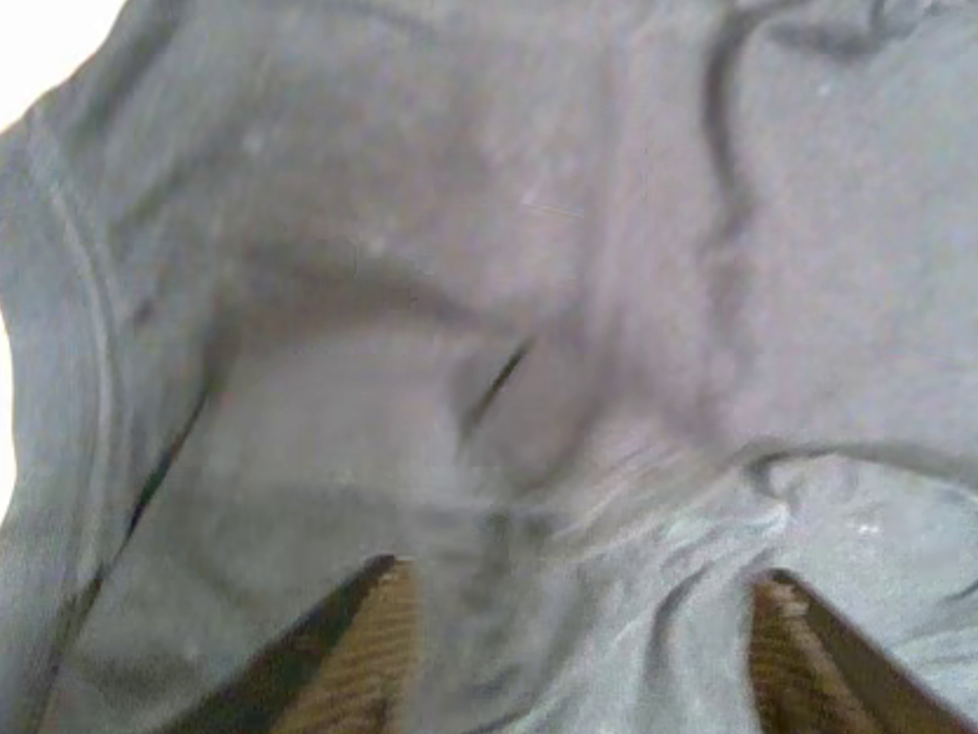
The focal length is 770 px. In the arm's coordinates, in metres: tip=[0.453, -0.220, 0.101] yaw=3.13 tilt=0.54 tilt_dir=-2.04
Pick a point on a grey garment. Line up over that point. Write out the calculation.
Grey garment: pixel (613, 254)
Spot straight below the gripper: (478, 464)
Error right in the picture: about 0.035 m
Error up in the picture: about 0.056 m
Picture right, in the arm's axes = (cos(yaw), sin(yaw)) = (cos(3.13), sin(3.13)) = (-1.000, 0.012)
Picture up, in the arm's axes = (-sin(yaw), cos(yaw)) = (-0.012, -1.000)
Move = error right * picture right + error up * picture up = 0.035 * (-1.000, 0.012) + 0.056 * (-0.012, -1.000) = (-0.036, -0.056) m
Goal = tip + move = (0.453, -0.220) + (-0.036, -0.056) = (0.417, -0.276) m
Distance to move = sqrt((-0.036)^2 + (-0.056)^2) = 0.067 m
Lined up already (within 0.02 m)? 0.067 >= 0.02, so no
